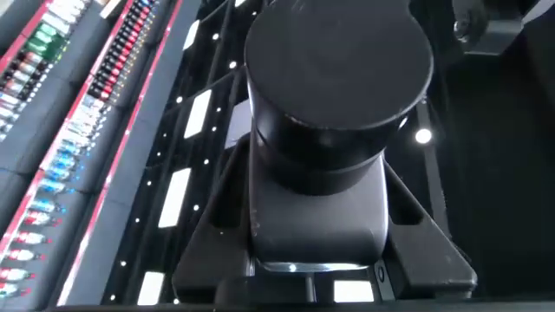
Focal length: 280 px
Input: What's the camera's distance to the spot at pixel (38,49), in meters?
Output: 2.117 m
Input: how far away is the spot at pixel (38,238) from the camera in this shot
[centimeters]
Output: 211.2 cm
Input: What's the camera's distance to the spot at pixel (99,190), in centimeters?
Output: 250.1 cm
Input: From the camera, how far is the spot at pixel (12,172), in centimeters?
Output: 203.0 cm
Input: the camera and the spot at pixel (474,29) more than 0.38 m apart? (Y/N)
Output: N
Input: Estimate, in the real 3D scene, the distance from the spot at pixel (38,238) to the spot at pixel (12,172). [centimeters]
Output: 53.3 cm
